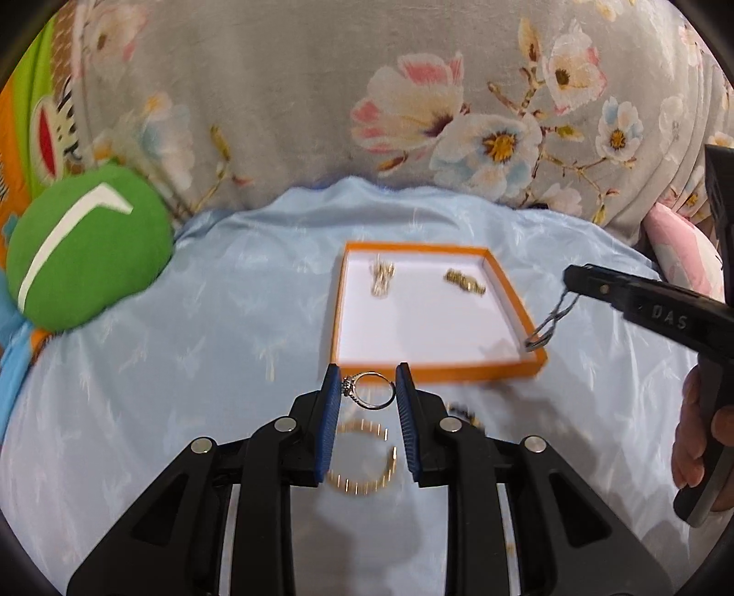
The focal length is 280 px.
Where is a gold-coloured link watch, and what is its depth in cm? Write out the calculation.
Pixel: (464, 281)
Endpoints: (446, 272), (485, 292)
Size in the image = sqrt((485 - 446)^2 + (292 - 272)^2) = 44 px
Real size ≈ 5.8 cm
Depth = focal length * real size / size in the image = 280 * 5.8 / 44 = 36.9 cm
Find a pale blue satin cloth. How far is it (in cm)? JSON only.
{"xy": [207, 321], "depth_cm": 28.8}
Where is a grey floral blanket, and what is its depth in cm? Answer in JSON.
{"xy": [321, 92], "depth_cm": 33.2}
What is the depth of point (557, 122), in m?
0.355
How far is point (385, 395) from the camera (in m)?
0.235
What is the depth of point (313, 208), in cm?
41.1
